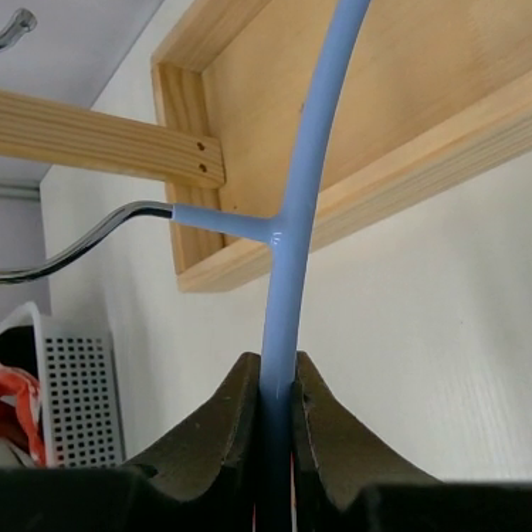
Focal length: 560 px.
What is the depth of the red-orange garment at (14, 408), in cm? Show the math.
True size: about 7.3 cm
Edges: (1, 437), (30, 375)
Apparent size = sqrt((30 - 1)^2 + (437 - 375)^2) = 68 px
Depth = focal length * true size / apparent size = 560 * 7.3 / 68 = 60.1 cm
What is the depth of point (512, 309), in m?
0.309
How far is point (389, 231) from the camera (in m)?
0.377
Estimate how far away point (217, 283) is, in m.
0.486
